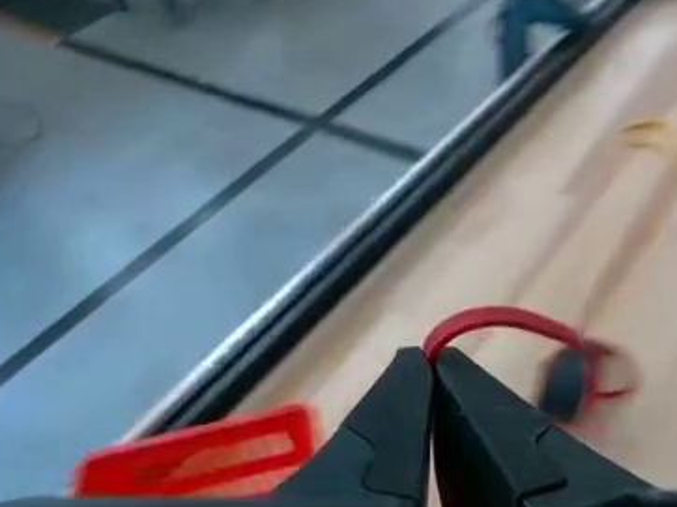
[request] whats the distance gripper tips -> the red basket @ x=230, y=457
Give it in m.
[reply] 0.20 m
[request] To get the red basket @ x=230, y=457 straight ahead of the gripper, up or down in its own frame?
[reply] down
